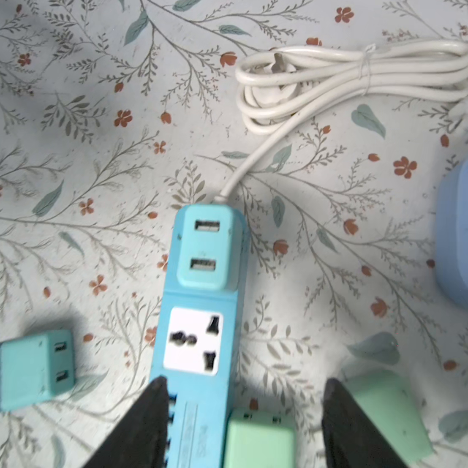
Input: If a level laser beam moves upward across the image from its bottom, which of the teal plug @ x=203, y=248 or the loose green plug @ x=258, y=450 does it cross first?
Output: the loose green plug
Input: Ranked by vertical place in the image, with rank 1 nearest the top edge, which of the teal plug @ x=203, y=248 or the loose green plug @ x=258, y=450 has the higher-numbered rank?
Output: the loose green plug
